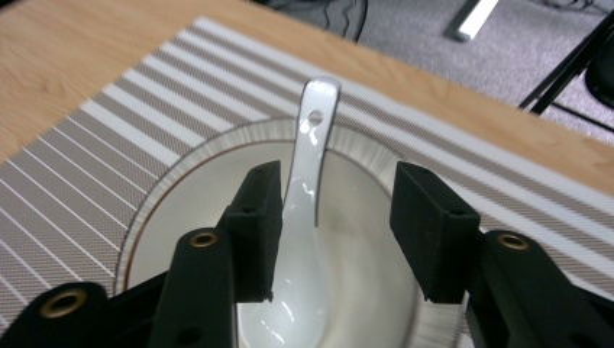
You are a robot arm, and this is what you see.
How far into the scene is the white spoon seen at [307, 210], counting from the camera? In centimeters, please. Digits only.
15.8
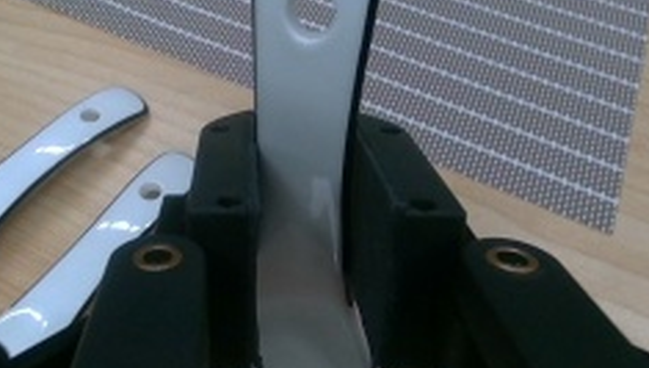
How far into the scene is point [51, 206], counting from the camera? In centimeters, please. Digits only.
18.0
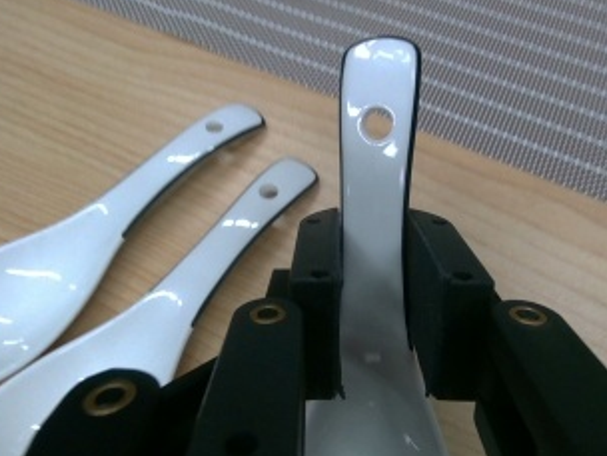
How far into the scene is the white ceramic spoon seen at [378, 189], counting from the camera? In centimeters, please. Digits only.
9.1
